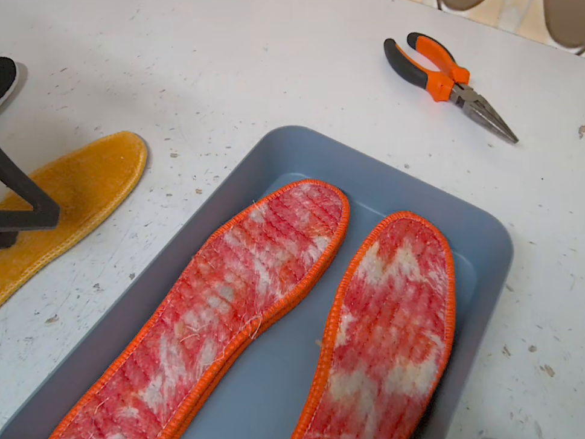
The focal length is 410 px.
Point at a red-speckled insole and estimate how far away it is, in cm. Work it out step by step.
Location: (259, 265)
Opposite edges: (153, 314), (223, 374)
Span in the image = √((223 − 153)² + (374 − 314)²) = 92 px
Actual span ≈ 5.7 cm
Depth = focal length × actual span / span in the image = 410 × 5.7 / 92 = 25.4 cm
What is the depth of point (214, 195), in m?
0.28
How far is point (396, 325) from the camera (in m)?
0.25
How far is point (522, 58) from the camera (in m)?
0.43
